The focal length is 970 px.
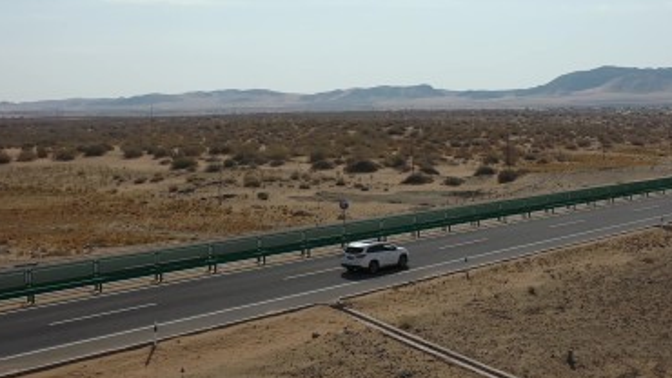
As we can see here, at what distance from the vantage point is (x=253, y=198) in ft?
218

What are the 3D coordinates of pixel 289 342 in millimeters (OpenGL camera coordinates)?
(-1330, -4445, -28370)

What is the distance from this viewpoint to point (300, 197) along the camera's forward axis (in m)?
67.2

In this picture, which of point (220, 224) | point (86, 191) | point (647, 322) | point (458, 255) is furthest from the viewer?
point (86, 191)

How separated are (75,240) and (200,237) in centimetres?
609

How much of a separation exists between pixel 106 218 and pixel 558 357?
110 feet

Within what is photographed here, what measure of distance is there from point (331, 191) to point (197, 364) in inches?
1759

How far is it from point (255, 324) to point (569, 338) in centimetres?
1041

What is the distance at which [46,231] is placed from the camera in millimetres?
51660

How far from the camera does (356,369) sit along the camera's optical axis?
2709 cm

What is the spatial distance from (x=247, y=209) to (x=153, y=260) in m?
23.6

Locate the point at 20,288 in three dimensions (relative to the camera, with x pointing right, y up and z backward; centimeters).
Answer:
(-1035, -325, -3261)

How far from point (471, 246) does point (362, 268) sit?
8831mm

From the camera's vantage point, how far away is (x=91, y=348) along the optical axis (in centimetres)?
2711

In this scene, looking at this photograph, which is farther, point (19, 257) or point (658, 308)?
point (19, 257)

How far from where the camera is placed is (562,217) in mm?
54937

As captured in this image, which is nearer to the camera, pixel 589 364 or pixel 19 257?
pixel 589 364

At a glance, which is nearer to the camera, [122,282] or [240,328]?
[240,328]

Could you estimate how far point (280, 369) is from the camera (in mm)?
26386

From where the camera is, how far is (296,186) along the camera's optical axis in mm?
73439

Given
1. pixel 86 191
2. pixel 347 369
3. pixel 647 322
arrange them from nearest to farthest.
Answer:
1. pixel 347 369
2. pixel 647 322
3. pixel 86 191

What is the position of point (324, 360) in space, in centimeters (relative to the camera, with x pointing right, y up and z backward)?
(-32, -480, -2734)

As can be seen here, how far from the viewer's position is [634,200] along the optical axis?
2438 inches
